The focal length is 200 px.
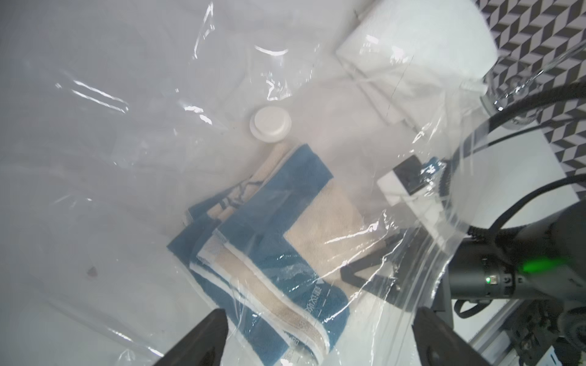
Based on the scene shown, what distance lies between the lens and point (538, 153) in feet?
1.409

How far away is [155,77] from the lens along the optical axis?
0.872 feet

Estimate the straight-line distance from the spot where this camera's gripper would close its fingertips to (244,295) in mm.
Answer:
140

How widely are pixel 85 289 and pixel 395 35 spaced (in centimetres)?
50.5

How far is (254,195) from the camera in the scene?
0.254 metres

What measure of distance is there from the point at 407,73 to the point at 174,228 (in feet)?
1.321

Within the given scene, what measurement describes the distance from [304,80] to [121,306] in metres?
0.354

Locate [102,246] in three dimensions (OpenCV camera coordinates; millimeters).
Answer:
(-219, 57, 222)

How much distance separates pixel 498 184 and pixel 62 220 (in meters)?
0.640

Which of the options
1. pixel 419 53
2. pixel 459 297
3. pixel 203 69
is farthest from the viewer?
pixel 419 53

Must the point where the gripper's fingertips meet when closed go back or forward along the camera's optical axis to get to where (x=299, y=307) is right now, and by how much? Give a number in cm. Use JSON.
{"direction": "forward", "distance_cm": 11.2}

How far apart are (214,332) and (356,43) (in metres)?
0.388

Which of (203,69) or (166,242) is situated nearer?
(166,242)

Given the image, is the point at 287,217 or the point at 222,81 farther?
the point at 222,81

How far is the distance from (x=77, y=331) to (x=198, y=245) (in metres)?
0.142

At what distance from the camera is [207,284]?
0.707 feet

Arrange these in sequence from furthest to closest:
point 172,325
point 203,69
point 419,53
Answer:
1. point 419,53
2. point 203,69
3. point 172,325

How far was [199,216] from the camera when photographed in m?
0.241

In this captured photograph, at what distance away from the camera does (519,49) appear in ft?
1.437

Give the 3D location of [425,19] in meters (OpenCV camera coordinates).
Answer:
(0.188, -0.248, 0.317)

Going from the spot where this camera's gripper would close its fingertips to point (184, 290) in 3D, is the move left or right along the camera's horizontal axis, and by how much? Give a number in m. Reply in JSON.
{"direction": "left", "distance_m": 0.137}

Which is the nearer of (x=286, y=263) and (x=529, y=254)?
(x=529, y=254)

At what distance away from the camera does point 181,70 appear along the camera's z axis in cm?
27.6

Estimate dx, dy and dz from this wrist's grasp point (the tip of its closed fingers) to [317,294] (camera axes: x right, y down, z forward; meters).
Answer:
(0.015, 0.052, 0.122)

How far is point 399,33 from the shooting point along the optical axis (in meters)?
0.322

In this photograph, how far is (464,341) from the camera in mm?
70

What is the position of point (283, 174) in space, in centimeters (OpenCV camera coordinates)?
(-2.4, -1.8, 26.0)
